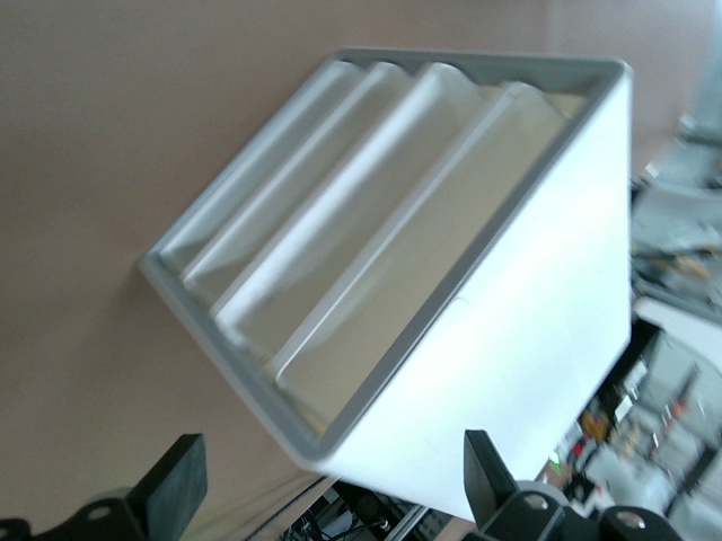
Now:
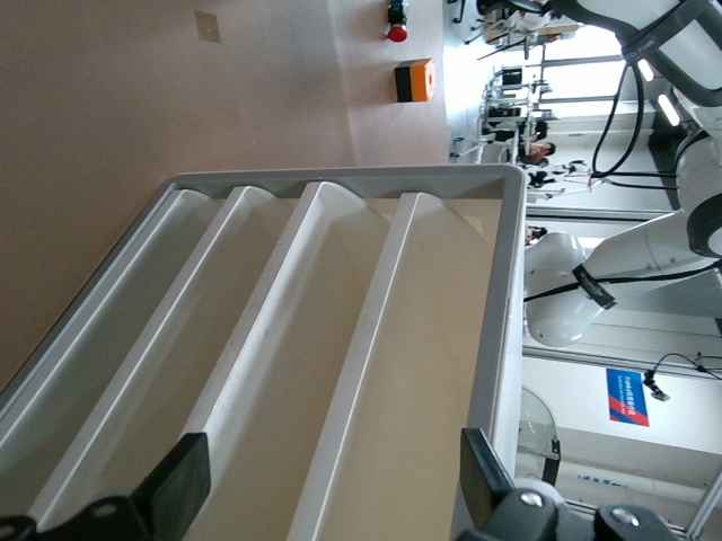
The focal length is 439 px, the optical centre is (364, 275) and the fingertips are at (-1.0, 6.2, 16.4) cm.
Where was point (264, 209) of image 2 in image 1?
[396, 84]
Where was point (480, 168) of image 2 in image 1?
[586, 63]
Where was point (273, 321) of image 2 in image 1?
[361, 174]
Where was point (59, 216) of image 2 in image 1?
[246, 72]
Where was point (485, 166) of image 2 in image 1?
[592, 61]
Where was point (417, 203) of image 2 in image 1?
[512, 92]
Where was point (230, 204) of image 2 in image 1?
[369, 78]
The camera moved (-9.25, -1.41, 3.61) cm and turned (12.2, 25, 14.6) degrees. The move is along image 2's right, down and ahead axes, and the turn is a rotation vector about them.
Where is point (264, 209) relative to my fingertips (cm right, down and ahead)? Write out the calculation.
Match in image 1: (396, 84)
Lens distortion: small
Without the rotation = (396, 84) rotated by (-12.2, -25, -14.6) degrees = (163, 199)
Disparity in x = 163 − 264 = -101 px
Pixels from centre = 163 − 364 = -201 px
Depth = (focal length × move right − pixels from centre × move ahead) / disparity = (439 × (-9.25) − (-201) × 3.61) / (-101) = (-4060.75 − (-725.61)) / (-101) = -3335.14 / (-101) = 33.0 cm
Right of the camera = (x − centre x) × depth / focal length = (264 − 364) × 33.0 / 439 = -7.5 cm
Down from the camera = (y − centre y) × depth / focal length = (209 − 275) × 33.0 / 439 = -5.0 cm
Offset = (right, down, depth) − fingertips = (-7.5, -5.0, 33.0) − (-1.0, 6.2, 16.4) = (-6.5, -11.2, 16.6) cm
Between the fingers? no
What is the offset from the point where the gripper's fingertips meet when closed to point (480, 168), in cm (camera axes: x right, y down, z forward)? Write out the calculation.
Match in image 1: (586, 63)
Lens distortion: small
Without the rotation = (586, 63) rotated by (-12.2, -25, -14.6) degrees = (333, 163)
Disparity in x = 333 − 480 = -147 px
Pixels from centre = 333 − 364 = -31 px
Depth = (focal length × move right − pixels from centre × move ahead) / disparity = (439 × (-9.25) − (-31) × 3.61) / (-147) = (-4060.75 − (-111.91)) / (-147) = -3948.84 / (-147) = 26.9 cm
Right of the camera = (x − centre x) × depth / focal length = (480 − 364) × 26.9 / 439 = 7.1 cm
Down from the camera = (y − centre y) × depth / focal length = (168 − 275) × 26.9 / 439 = -6.6 cm
Offset = (right, down, depth) − fingertips = (7.1, -6.6, 26.9) − (-1.0, 6.2, 16.4) = (8.1, -12.8, 10.5) cm
Between the fingers? no
